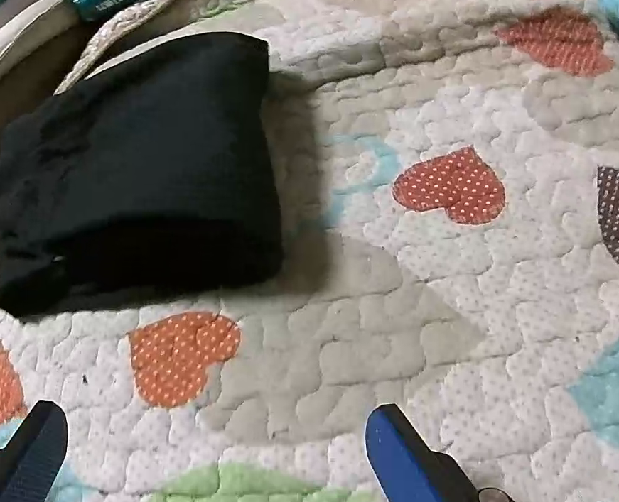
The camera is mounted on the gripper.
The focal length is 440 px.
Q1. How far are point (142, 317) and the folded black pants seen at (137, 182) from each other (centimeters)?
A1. 7.4 centimetres.

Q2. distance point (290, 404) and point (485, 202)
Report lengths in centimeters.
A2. 14.6 centimetres.

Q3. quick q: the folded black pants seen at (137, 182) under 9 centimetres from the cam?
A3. Nope.

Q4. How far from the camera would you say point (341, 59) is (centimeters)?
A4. 30.3 centimetres.

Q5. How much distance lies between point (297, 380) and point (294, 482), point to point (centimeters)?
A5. 4.6 centimetres.

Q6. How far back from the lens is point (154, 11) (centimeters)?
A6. 47.0 centimetres.

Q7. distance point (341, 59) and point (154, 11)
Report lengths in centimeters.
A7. 31.5 centimetres.

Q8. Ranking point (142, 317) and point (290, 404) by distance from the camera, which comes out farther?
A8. Point (142, 317).

